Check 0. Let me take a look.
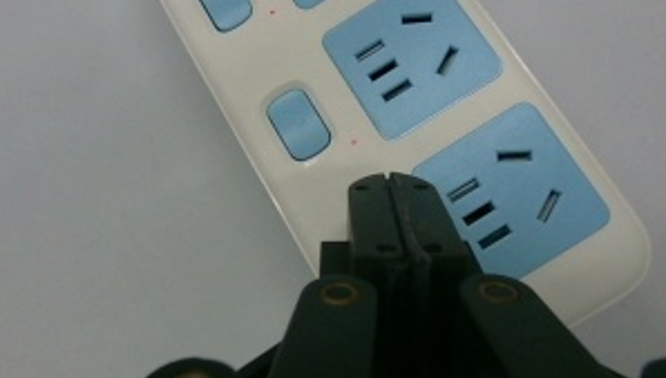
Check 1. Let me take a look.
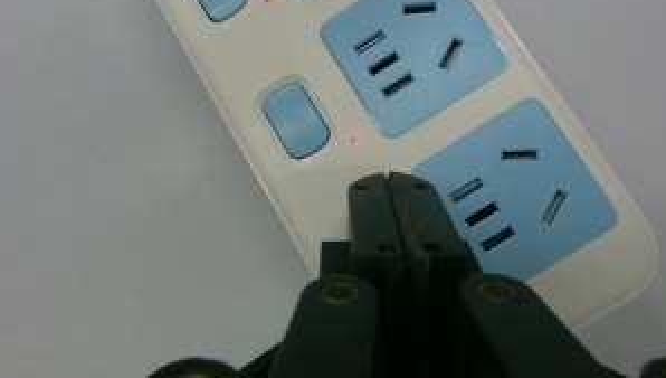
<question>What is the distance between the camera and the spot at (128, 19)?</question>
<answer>approximately 6 in</answer>
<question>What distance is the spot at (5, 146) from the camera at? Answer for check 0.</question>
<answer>approximately 7 in</answer>
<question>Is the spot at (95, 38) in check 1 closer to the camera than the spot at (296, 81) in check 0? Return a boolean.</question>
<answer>false</answer>
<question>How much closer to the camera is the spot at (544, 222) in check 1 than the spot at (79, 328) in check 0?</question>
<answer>2 in</answer>
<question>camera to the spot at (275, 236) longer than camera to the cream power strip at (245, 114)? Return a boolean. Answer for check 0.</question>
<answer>true</answer>
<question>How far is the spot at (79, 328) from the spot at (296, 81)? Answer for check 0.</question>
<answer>approximately 4 in</answer>
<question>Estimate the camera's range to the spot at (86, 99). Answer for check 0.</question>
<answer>approximately 7 in</answer>
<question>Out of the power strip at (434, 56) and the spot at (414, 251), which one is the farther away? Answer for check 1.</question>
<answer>the power strip at (434, 56)</answer>
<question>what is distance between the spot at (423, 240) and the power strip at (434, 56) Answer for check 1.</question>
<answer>approximately 2 in</answer>
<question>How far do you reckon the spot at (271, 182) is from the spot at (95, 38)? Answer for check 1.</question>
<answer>approximately 4 in</answer>
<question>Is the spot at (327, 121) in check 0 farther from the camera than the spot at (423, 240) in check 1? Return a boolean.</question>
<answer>true</answer>
